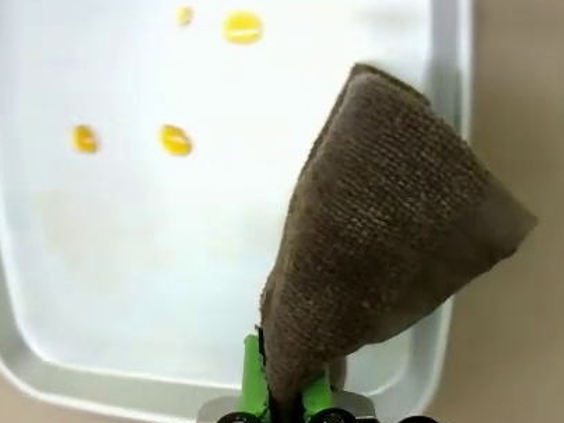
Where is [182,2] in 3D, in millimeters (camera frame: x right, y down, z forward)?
(-51, -108, 246)

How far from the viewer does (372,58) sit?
23.8 cm

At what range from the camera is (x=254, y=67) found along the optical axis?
9.88 inches

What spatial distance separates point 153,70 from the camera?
26.0 cm

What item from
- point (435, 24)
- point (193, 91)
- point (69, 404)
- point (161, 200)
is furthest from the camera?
point (69, 404)

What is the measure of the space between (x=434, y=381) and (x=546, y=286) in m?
0.084

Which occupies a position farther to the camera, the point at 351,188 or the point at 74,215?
the point at 74,215

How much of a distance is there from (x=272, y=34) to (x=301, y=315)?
172mm

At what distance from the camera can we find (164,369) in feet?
1.053

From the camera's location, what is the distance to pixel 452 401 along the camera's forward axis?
0.961ft

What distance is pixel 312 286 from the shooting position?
0.112 m

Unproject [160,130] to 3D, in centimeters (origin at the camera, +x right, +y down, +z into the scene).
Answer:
(-6.6, -4.4, 27.0)

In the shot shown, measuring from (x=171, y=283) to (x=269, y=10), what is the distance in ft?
0.542

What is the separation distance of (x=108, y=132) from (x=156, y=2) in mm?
78

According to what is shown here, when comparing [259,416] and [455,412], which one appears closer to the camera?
[259,416]

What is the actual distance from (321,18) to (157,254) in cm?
16.1

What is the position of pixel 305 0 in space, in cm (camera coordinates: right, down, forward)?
(1.2, -10.3, 23.6)

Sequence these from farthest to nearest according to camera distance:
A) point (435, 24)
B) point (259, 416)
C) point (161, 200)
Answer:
point (161, 200) > point (435, 24) > point (259, 416)

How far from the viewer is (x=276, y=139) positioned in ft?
0.854

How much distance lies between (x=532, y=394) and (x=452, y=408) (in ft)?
0.173

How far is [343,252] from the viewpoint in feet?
0.356

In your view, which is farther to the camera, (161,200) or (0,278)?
(0,278)

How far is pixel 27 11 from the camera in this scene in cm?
26.0
